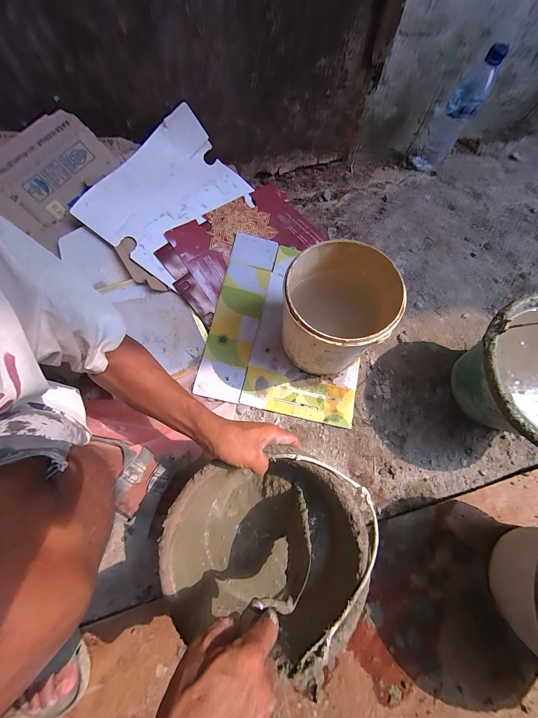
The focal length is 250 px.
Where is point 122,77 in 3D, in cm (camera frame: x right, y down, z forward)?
(-25.4, -48.7, 43.6)

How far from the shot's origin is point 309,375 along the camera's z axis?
0.53m

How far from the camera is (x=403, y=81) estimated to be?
55.3 centimetres

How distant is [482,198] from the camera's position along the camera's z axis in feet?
2.09

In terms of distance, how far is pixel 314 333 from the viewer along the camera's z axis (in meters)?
0.36

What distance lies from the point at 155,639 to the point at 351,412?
492 millimetres

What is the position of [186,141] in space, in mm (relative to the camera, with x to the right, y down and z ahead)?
(-176, -466, 539)

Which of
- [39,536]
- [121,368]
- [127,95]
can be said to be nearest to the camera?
[39,536]

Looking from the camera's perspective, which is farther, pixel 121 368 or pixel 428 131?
pixel 428 131

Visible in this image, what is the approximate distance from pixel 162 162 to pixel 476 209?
75.1 centimetres

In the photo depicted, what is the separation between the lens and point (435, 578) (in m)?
0.40

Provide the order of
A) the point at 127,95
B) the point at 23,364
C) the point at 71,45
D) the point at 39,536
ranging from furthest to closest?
1. the point at 127,95
2. the point at 71,45
3. the point at 23,364
4. the point at 39,536

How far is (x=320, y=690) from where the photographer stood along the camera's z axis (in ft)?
1.17

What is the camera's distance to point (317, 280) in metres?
0.47

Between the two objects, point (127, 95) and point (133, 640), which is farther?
point (127, 95)

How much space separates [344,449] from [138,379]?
38.9 cm

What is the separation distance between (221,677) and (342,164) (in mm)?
925

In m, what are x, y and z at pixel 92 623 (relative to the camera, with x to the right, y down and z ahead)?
(-0.290, 0.432, 0.412)

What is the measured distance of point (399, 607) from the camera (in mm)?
393

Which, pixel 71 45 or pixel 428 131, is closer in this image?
pixel 71 45

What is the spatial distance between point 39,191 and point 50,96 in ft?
0.51

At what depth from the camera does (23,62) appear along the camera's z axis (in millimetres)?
402

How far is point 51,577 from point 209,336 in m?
0.44
